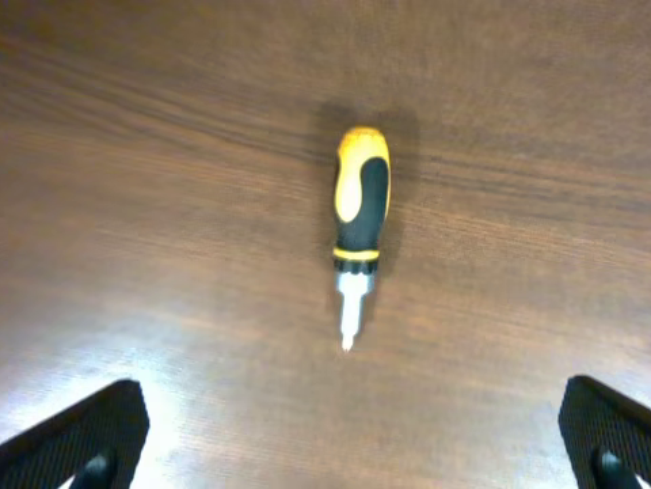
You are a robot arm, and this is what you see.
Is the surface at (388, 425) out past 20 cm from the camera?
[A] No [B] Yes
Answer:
[B] Yes
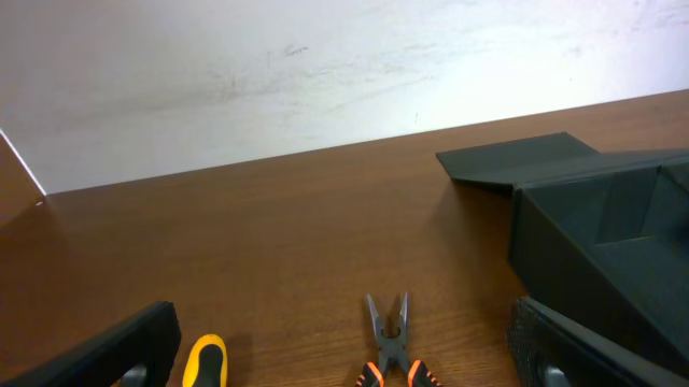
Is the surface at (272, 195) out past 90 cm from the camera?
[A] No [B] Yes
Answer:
[A] No
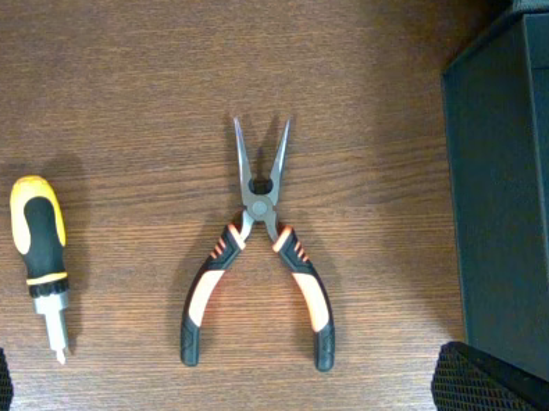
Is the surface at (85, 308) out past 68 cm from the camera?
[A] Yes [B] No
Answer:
[B] No
